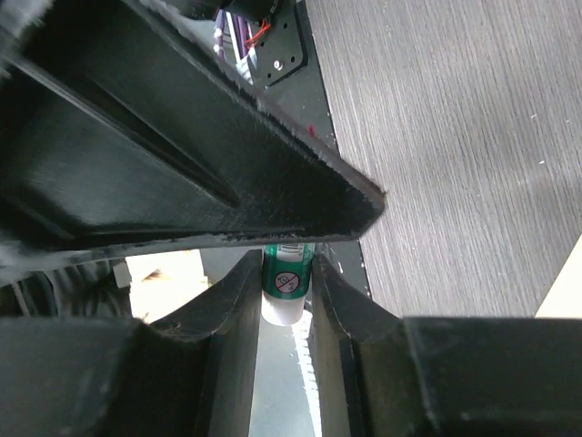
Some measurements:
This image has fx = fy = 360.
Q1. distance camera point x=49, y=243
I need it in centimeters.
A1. 8.7 centimeters

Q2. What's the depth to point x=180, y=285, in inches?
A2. 23.8 inches

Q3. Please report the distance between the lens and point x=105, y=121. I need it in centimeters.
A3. 7.8 centimeters

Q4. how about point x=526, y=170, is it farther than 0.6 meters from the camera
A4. no

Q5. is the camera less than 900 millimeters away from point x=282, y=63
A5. yes

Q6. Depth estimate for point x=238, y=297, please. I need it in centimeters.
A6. 9.5 centimeters

